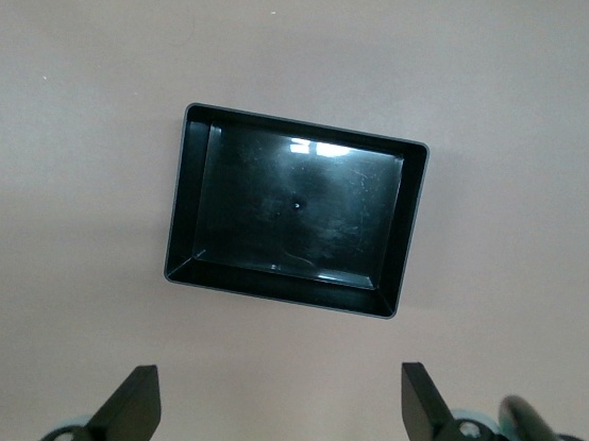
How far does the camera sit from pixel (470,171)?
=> Around 628 mm.
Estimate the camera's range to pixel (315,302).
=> 576 mm from the camera.
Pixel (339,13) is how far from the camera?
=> Approximately 608 mm.
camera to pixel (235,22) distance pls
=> 617 mm from the camera.
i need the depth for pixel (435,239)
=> 644 mm, roughly.
